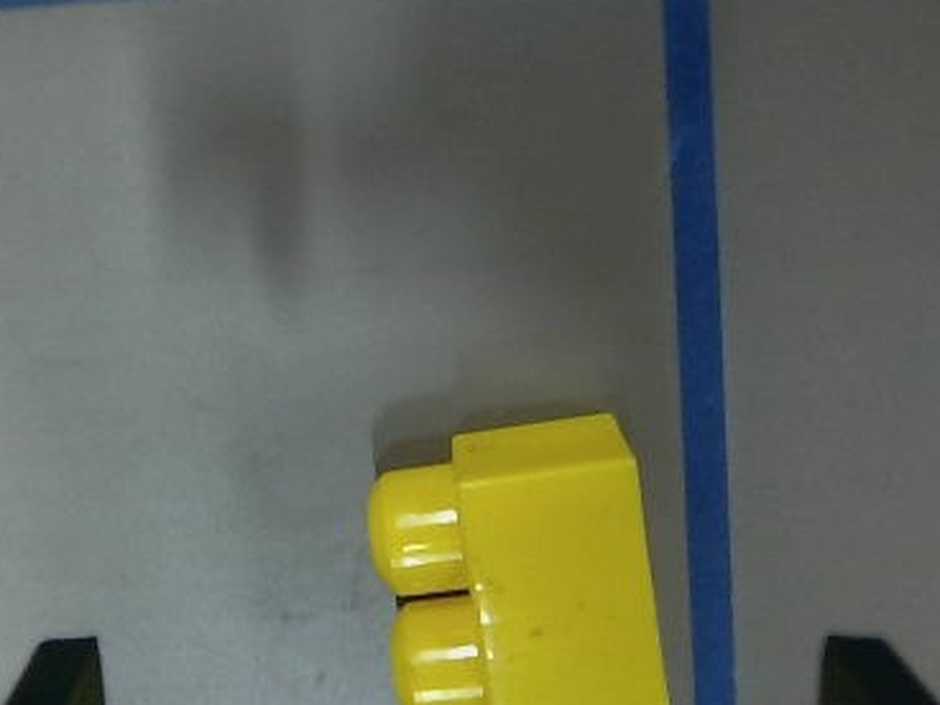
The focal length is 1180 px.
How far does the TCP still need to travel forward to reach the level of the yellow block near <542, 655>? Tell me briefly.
About 0.082 metres along the axis.

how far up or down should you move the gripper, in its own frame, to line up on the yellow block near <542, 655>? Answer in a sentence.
It's 0.040 metres down.

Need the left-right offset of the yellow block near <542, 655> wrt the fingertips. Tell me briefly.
0.021 metres to the right, approximately.

